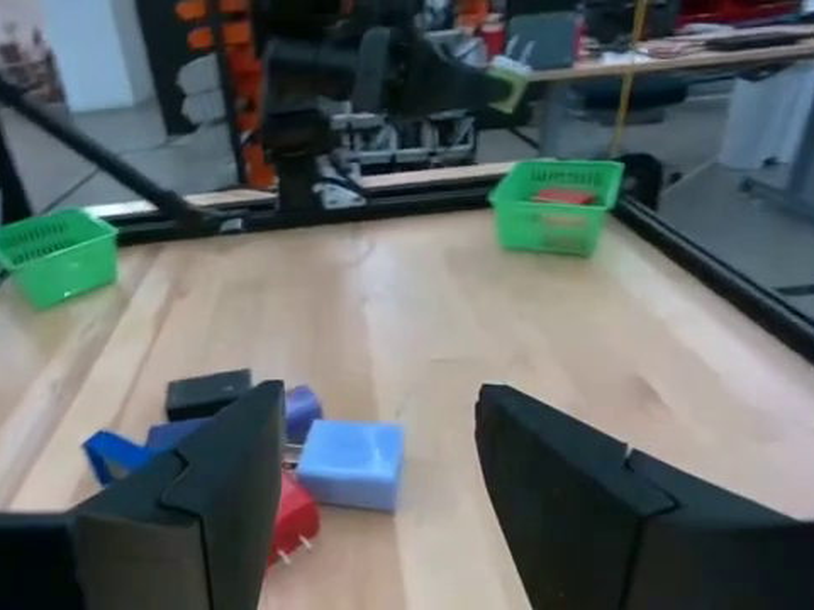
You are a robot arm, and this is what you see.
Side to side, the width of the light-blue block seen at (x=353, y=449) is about 57 millimetres.
